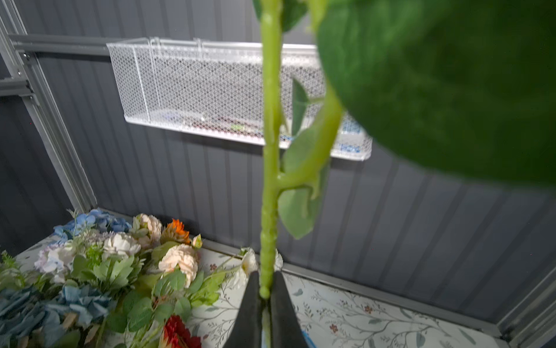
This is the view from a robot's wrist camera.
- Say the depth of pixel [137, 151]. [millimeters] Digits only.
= 516
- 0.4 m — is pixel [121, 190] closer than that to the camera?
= No.
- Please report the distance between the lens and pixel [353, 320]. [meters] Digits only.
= 0.424
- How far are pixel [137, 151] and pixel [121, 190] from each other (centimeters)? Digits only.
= 18.4
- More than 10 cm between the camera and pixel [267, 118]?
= No.
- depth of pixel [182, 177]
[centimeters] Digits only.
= 51.7
